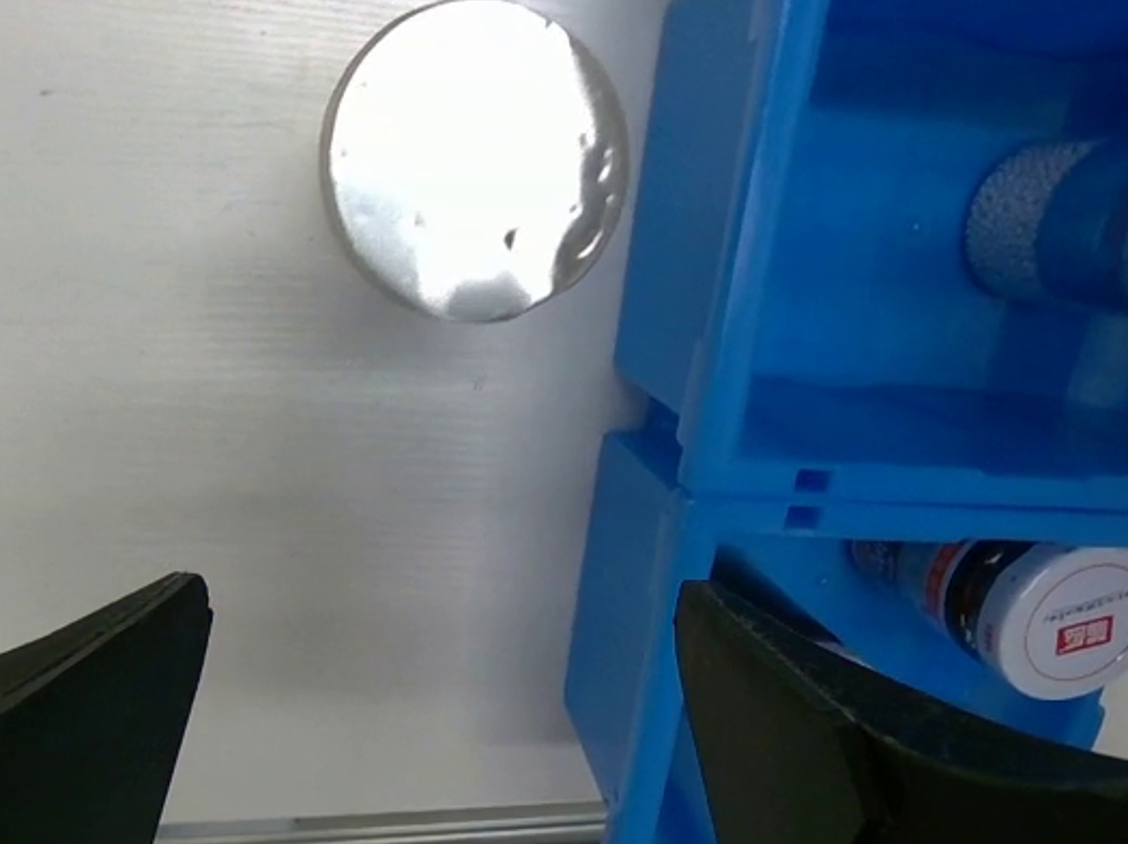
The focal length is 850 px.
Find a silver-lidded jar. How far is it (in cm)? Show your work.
Location: (475, 159)
Edge pixels: (404, 301), (544, 21)
Apparent size = √((544 - 404)² + (301 - 21)²) = 313 px
Real size ≈ 5.5 cm
Distance from the camera = focal length · real size / apparent size = 850 · 5.5 / 313 = 14.9 cm
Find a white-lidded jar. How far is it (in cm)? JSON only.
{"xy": [1058, 617], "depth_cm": 27.9}
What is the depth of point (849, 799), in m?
0.081
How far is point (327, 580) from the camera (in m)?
0.343
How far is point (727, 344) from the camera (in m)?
0.216
